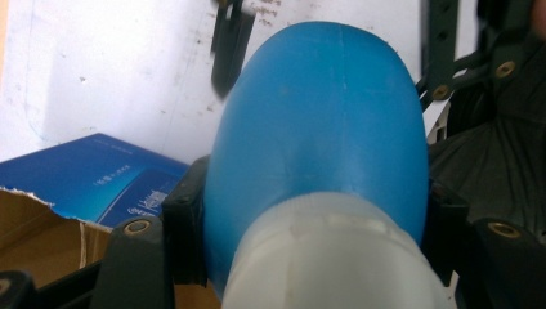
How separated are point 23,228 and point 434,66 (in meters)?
0.378

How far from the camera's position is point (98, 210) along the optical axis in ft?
0.721

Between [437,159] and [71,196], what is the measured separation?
1.691 ft

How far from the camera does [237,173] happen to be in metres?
0.074

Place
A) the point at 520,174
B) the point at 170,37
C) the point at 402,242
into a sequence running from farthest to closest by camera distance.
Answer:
the point at 520,174
the point at 170,37
the point at 402,242

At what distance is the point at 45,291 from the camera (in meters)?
0.061

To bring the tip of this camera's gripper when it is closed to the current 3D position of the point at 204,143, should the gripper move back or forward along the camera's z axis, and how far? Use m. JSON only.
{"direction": "forward", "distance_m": 0.240}

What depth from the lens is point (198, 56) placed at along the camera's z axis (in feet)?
1.057

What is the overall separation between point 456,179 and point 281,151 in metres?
0.484

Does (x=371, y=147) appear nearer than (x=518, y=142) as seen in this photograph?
Yes

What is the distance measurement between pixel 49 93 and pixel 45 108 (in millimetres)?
21

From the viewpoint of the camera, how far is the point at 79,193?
230mm

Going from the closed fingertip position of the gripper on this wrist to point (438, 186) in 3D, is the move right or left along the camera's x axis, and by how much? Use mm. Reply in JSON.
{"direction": "right", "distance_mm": 42}

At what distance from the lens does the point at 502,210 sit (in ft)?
1.356

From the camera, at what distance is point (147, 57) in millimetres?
324

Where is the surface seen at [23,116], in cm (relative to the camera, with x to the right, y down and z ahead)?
(-31.4, -4.8, 34.8)

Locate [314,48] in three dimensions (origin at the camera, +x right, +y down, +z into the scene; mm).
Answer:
(12, -30, 79)

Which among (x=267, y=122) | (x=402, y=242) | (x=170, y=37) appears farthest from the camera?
(x=170, y=37)

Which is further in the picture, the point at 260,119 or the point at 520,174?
the point at 520,174

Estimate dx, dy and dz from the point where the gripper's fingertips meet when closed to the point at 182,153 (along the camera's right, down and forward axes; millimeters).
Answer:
(-127, -9, 245)

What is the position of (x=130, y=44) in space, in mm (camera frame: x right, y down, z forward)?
(-165, -128, 320)

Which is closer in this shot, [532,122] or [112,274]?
[112,274]

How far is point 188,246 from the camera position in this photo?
78 millimetres

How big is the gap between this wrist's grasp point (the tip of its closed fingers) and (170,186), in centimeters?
21.8

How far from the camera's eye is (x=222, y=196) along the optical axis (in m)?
0.075

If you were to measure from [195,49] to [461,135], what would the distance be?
482 mm
